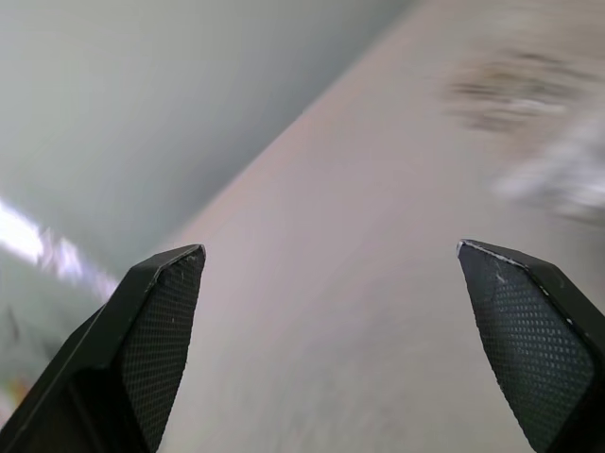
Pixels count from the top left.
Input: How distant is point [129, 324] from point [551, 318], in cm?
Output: 7.3
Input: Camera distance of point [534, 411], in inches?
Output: 2.8
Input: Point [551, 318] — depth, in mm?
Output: 66
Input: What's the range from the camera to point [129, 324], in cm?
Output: 6.2
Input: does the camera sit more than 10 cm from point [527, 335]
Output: No.
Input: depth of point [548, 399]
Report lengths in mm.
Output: 66
